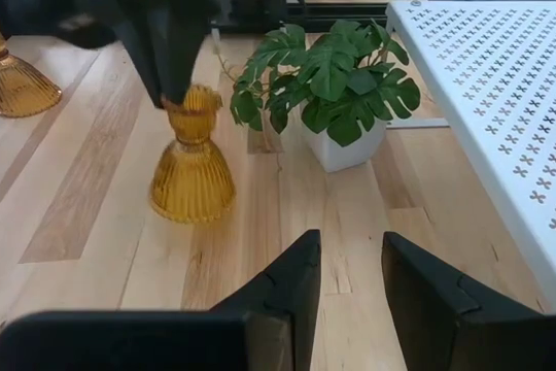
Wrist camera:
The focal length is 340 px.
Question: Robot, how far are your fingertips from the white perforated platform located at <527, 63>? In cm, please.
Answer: 21.4 centimetres

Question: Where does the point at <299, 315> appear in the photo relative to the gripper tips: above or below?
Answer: below

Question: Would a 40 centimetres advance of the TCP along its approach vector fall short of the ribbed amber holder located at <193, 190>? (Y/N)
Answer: N

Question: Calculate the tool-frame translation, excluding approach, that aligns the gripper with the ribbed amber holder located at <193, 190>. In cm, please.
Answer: left: 11.6 centimetres, down: 4.3 centimetres

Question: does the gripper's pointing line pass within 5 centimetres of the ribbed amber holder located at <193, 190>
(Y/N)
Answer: N

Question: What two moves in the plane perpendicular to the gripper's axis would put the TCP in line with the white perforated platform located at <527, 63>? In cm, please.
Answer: right: 13.5 centimetres, up: 5.5 centimetres

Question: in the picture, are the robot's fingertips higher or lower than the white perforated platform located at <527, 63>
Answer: lower

